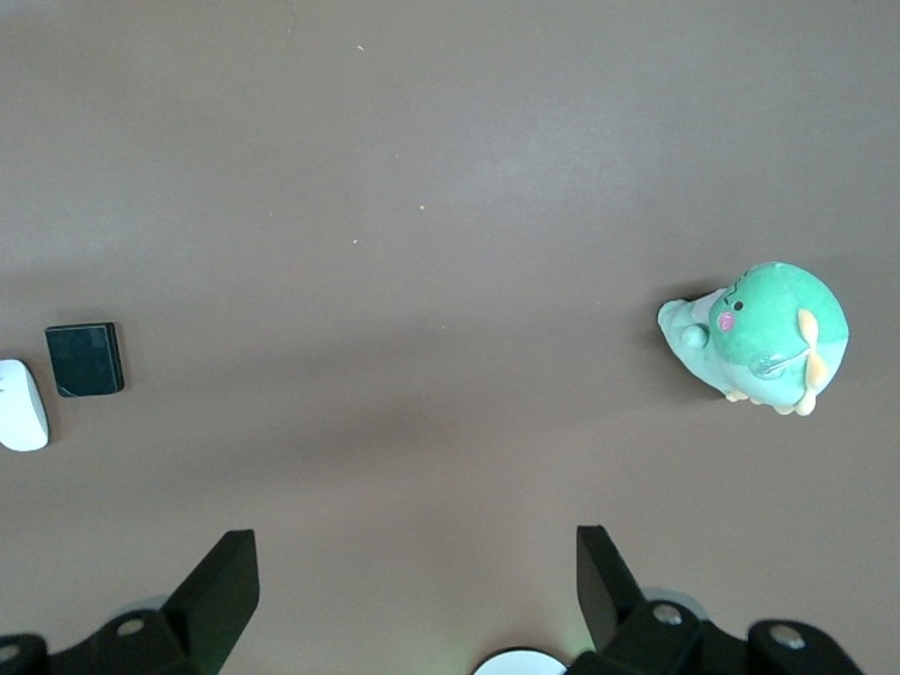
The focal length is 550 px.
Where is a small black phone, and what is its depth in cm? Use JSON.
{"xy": [86, 359], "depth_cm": 62.2}
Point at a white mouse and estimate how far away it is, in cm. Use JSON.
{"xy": [23, 418], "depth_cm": 63.1}
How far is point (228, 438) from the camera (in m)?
0.653
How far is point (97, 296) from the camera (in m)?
0.624
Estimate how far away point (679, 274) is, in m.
0.605
